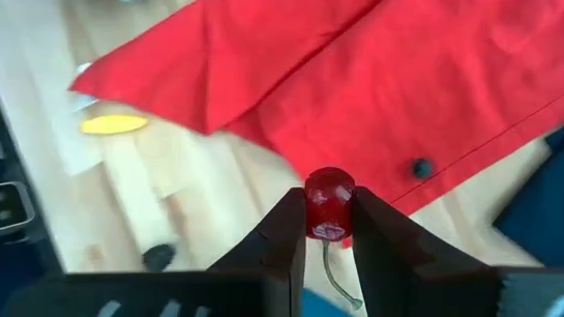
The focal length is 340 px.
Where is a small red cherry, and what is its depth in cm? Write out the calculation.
Pixel: (330, 183)
Opposite edges: (329, 167), (329, 240)
Size in pixels = 240 − 167 = 73 px
Physical size ≈ 2.2 cm
Depth = focal length × physical size / size in pixels = 340 × 2.2 / 73 = 10.2 cm
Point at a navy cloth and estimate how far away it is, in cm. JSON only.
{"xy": [560, 220], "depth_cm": 22.2}
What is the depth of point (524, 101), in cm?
22.3
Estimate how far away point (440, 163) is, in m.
0.239
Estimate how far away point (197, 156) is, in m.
0.288
